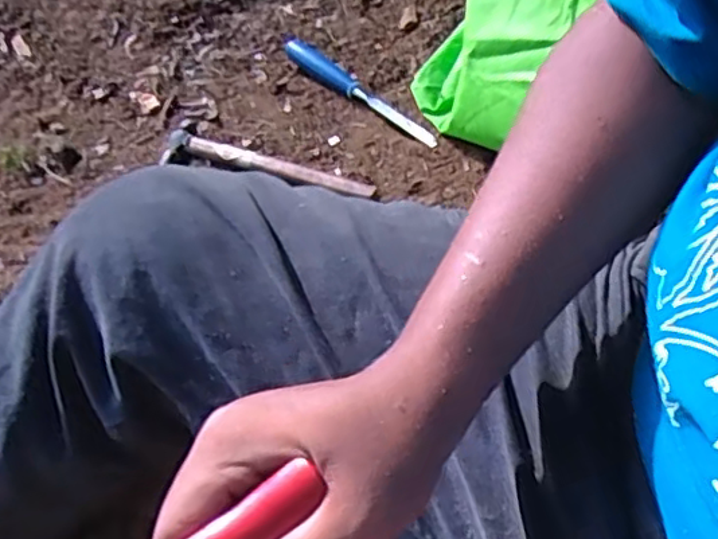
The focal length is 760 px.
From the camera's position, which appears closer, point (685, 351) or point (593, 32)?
point (685, 351)

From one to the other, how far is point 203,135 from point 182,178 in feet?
1.241

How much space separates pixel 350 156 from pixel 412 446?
21.11 inches

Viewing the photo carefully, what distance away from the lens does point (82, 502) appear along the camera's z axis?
0.560 meters

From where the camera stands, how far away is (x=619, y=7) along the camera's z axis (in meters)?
0.342

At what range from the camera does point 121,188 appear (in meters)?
0.500

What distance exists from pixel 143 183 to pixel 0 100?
64.9cm

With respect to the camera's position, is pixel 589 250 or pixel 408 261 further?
pixel 408 261

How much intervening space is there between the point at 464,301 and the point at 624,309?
132 millimetres

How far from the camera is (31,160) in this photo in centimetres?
92.5

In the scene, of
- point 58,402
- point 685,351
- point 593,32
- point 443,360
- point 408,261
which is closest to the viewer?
point 685,351

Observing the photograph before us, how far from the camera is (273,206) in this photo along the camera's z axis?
0.475 m

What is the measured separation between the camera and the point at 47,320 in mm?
504

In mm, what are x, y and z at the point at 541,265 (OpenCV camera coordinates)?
(78, -2, 320)

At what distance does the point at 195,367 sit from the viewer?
465 millimetres

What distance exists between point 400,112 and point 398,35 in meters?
0.120

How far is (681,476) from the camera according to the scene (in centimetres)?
28.4

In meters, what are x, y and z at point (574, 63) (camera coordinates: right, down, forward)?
(0.102, -0.097, 0.349)

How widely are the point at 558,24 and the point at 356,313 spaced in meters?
0.353

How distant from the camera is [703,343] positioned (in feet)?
0.863

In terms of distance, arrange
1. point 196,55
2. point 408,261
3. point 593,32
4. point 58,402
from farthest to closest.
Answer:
1. point 196,55
2. point 58,402
3. point 408,261
4. point 593,32

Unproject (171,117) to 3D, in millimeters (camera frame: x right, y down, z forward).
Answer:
(-207, -172, 900)

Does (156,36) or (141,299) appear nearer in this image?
(141,299)
